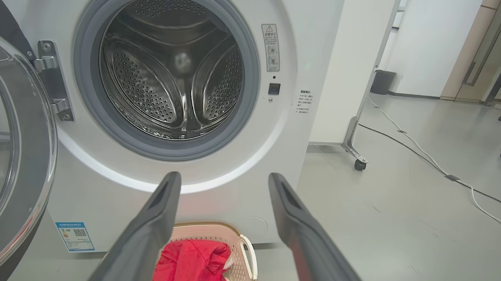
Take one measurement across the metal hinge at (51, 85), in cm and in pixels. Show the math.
Physical size ≈ 13.8 cm
Edge pixels: (40, 41), (60, 120)
Size in the image = sqrt((60 - 40)^2 + (120 - 41)^2) = 81 px
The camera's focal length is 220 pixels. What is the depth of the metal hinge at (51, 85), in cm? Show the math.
Depth = focal length * physical size / size in the image = 220 * 13.8 / 81 = 37.5 cm
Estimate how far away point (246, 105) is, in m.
0.45
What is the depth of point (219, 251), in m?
0.53
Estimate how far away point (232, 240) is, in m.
0.55
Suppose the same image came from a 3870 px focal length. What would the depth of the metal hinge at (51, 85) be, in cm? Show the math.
Depth = focal length * physical size / size in the image = 3870 * 13.8 / 81 = 659.3 cm
